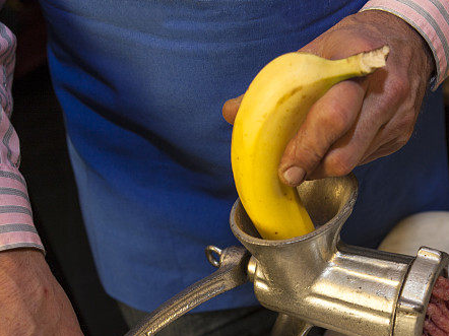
Input: Between the yellow banana located at column 277, row 128 and the metal meat grinder located at column 296, row 297, how far is it?
Output: About 14.2cm
Input: Tell me how far into the scene the yellow banana sits, measured from the camera.
Output: About 63.6cm
Input: I'd like to know the distance between point column 295, row 215 and point column 144, row 160.
Output: About 25.8cm
Input: I want to know how far the metal meat grinder is from the camera.
Output: About 70.3cm
